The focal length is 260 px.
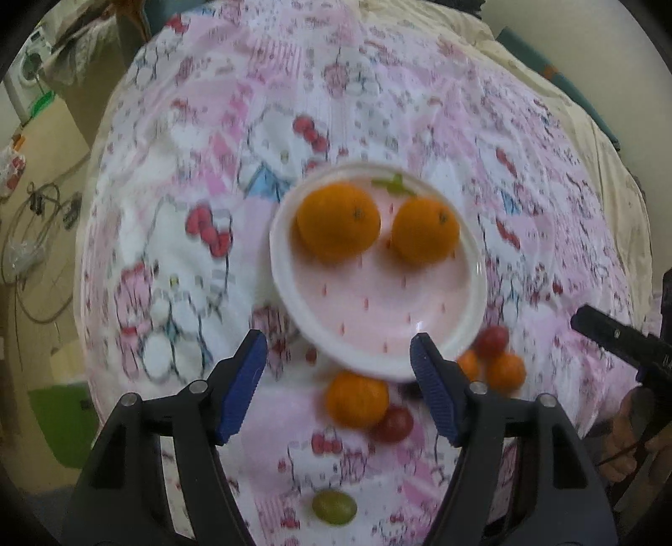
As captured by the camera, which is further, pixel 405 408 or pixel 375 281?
pixel 375 281

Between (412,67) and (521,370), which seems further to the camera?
(412,67)

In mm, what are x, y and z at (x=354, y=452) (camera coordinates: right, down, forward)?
(12, 136, 158)

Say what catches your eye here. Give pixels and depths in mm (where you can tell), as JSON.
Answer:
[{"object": "mandarin", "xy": [357, 399], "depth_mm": 155}, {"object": "green grape", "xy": [334, 507]}, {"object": "dark red grape", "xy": [393, 424], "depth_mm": 159}, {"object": "pink strawberry-print plate", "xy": [380, 315], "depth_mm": 208}]

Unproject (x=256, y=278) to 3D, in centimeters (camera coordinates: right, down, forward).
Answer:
(-5.9, 0.6, 18.2)

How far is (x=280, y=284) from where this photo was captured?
171mm

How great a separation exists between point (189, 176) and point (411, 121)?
0.941ft

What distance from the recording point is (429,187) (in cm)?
24.6

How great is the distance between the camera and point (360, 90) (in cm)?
27.9

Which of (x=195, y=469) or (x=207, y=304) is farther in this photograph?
(x=207, y=304)

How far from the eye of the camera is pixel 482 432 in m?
0.051

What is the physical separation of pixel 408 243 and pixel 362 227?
0.166 feet

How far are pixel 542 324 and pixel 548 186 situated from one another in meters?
0.236

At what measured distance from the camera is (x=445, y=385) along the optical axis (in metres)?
0.073

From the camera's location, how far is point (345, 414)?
15.2cm

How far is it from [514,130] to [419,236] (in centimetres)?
42.3

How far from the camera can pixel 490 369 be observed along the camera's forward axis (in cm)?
20.3

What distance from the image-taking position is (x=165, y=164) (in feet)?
0.579
